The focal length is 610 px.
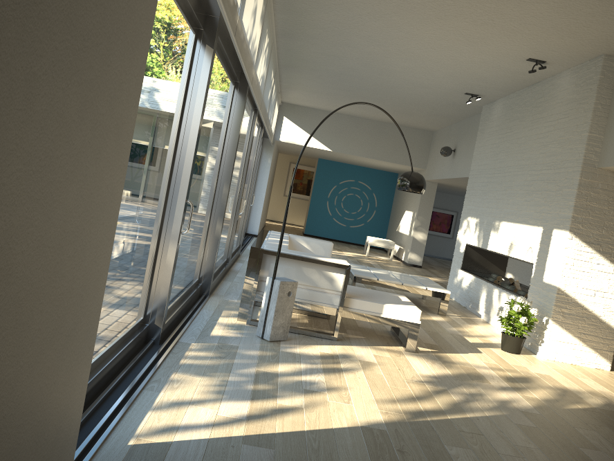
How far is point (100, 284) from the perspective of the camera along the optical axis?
82.8 inches

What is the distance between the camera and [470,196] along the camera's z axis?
946 centimetres

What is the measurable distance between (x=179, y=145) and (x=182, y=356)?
1374 millimetres

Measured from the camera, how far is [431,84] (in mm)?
8763

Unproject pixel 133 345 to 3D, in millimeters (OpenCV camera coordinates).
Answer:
(-1055, 693, 3746)

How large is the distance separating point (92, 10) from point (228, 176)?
4.43 meters

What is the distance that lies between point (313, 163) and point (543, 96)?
13.9 metres

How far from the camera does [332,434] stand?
3.13m

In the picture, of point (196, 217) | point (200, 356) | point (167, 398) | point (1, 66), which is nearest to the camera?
point (1, 66)

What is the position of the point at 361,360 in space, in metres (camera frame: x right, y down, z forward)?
(0.41, 0.99, 4.69)

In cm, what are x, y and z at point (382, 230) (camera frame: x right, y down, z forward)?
(210, 1, 1722)

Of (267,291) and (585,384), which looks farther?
(585,384)

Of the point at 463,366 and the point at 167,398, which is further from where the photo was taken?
the point at 463,366

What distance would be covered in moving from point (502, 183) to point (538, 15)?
3.23m

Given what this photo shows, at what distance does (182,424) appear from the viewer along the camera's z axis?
2.90m

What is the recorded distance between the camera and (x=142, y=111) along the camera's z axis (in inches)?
120

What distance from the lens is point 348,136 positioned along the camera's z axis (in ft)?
44.6

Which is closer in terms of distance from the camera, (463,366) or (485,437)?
(485,437)

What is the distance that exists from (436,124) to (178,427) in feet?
34.6

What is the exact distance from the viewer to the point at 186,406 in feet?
10.3

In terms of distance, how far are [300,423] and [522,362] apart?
3290 millimetres

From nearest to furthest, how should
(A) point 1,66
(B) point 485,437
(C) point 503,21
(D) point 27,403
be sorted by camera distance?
(A) point 1,66 → (D) point 27,403 → (B) point 485,437 → (C) point 503,21

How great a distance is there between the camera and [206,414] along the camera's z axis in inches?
121
